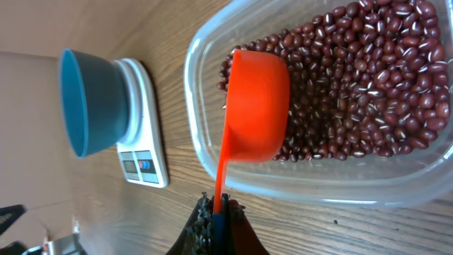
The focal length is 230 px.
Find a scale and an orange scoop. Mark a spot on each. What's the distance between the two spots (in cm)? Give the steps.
Scale: pixel (139, 146), depth: about 38.0 cm
Orange scoop: pixel (258, 85), depth: about 11.3 cm
Offset in the image plane: about 16.7 cm
Depth offset = 38.0 - 11.3 = 26.7 cm
Distance = sqrt(offset in the image plane^2 + depth offset^2) = sqrt(16.7^2 + 26.7^2) = 31.5 cm
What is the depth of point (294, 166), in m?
0.162
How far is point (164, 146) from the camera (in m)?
0.365
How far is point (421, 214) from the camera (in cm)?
14.1
